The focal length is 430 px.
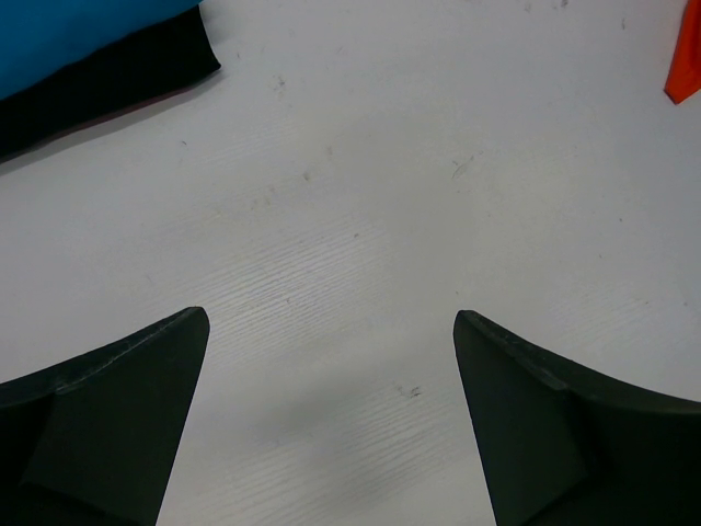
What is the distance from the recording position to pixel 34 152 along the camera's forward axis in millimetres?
330

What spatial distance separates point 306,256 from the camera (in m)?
0.336

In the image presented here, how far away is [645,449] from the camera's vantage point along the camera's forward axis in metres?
0.056

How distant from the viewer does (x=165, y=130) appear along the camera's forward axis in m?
0.342

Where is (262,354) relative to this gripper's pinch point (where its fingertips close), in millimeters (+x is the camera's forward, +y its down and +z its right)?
(172, 47, -57)

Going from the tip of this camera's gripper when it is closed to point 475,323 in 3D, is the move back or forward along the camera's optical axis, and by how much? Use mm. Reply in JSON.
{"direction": "back", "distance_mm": 21}

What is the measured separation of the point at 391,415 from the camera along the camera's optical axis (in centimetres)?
32.2

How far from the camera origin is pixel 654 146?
37.8 cm

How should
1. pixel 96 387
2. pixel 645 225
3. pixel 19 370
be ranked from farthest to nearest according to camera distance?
pixel 645 225 > pixel 19 370 > pixel 96 387

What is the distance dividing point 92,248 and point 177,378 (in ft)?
0.817

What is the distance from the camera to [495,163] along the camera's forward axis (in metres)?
0.362

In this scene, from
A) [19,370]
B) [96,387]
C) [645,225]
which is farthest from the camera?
[645,225]

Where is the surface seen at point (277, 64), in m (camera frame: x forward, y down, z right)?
(0.360, -0.174, -0.057)

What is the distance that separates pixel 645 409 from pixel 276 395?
283mm

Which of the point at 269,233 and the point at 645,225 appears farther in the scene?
the point at 645,225

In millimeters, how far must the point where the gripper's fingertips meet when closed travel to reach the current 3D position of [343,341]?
183

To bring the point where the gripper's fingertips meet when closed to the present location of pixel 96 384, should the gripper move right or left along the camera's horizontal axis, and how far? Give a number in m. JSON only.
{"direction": "left", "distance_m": 0.045}

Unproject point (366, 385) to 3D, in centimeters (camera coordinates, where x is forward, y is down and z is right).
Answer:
(32.4, 8.7, 1.6)

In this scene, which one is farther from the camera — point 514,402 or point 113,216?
point 113,216

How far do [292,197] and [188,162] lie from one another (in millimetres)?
87

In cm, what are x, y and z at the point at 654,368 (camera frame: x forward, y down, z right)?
(34.5, 8.1, 25.2)

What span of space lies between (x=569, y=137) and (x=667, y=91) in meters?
0.111

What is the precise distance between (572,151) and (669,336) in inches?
6.88

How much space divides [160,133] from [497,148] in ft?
0.918

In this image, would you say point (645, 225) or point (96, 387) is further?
point (645, 225)

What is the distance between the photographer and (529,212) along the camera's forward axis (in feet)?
1.174

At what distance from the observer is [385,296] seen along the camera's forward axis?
0.336 metres
